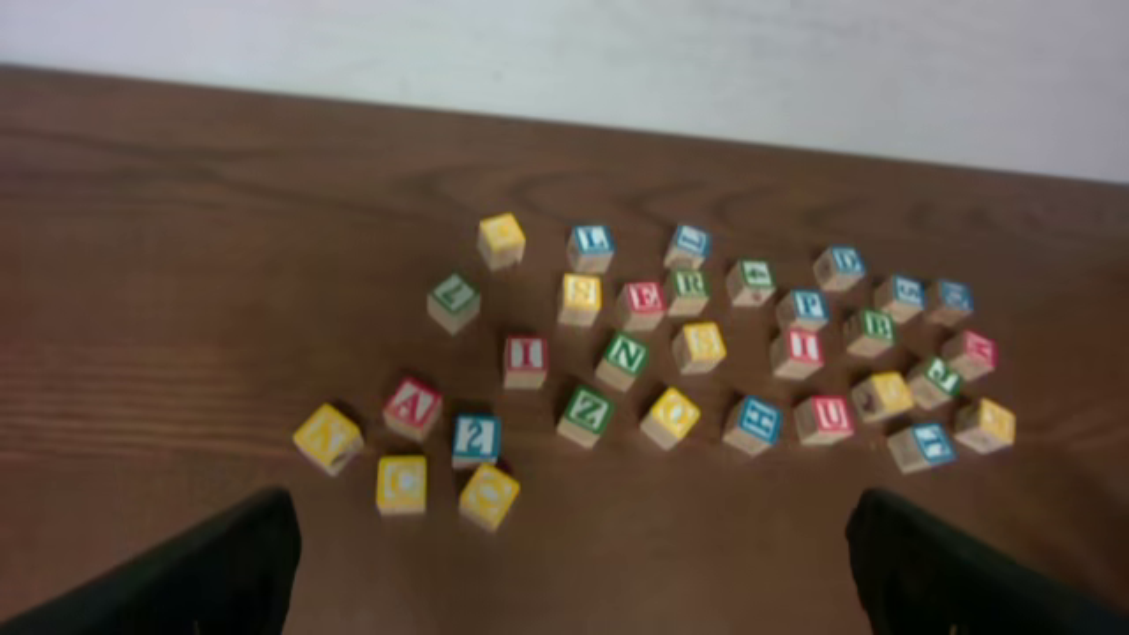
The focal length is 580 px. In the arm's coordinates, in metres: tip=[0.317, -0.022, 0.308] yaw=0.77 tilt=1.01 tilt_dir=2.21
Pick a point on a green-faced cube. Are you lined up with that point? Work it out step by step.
Green-faced cube: at (452, 300)
Going straight down, the gripper lands at: (462, 623)
Error right in the picture ~ -0.031 m
Error up in the picture ~ 0.215 m
Picture right, in the arm's axes = (cos(yaw), sin(yaw)) = (cos(0.77), sin(0.77)) = (0.718, 0.696)
Picture up, in the arm's axes = (-sin(yaw), cos(yaw)) = (-0.696, 0.718)
Move = error right * picture right + error up * picture up = -0.031 * (0.718, 0.696) + 0.215 * (-0.696, 0.718) = (-0.172, 0.133) m
Target = tip + move = (0.317, -0.022) + (-0.172, 0.133) = (0.145, 0.111) m
Distance to move = sqrt((-0.172)**2 + 0.133**2) = 0.217 m
Lined up (within 0.02 m)? 0.217 >= 0.02, so no
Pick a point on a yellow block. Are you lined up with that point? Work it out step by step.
Yellow block: at (401, 470)
Going straight down, the gripper lands at: (462, 623)
Error right in the picture ~ -0.049 m
Error up in the picture ~ 0.086 m
Picture right, in the arm's axes = (cos(yaw), sin(yaw)) = (cos(0.77), sin(0.77)) = (0.718, 0.696)
Picture up, in the arm's axes = (-sin(yaw), cos(yaw)) = (-0.696, 0.718)
Move = error right * picture right + error up * picture up = -0.049 * (0.718, 0.696) + 0.086 * (-0.696, 0.718) = (-0.095, 0.028) m
Target = tip + move = (0.317, -0.022) + (-0.095, 0.028) = (0.222, 0.006) m
Distance to move = sqrt((-0.095)**2 + 0.028**2) = 0.099 m
Lined up (within 0.02 m)? 0.099 >= 0.02, so no
